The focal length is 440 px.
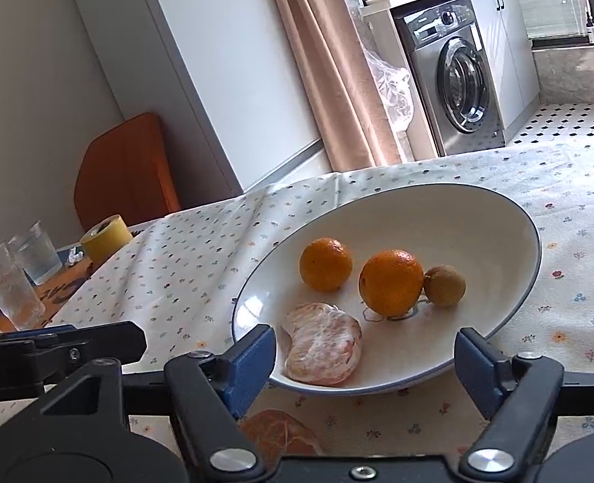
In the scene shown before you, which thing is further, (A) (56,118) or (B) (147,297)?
(A) (56,118)

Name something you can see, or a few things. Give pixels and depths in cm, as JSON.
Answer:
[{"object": "white plate", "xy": [503, 223], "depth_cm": 27.2}]

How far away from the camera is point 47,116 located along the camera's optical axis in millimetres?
1265

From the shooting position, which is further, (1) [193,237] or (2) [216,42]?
(2) [216,42]

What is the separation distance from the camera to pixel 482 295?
9.97 inches

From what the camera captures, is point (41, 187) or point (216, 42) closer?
point (216, 42)

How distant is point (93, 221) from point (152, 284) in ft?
3.276

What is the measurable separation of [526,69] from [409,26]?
116.0 cm

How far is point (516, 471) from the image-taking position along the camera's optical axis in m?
0.050

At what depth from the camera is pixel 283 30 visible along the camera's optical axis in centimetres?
118.1

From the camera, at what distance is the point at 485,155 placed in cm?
43.9

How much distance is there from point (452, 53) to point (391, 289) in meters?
1.744

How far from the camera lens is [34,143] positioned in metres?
1.251

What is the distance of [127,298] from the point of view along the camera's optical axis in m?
0.462

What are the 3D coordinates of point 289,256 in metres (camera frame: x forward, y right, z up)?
(0.353, -0.006, -0.012)

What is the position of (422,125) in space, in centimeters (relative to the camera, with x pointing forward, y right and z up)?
(160.9, 47.7, 45.1)

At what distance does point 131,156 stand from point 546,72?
242.0 cm

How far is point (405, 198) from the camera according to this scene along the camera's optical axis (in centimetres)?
34.9
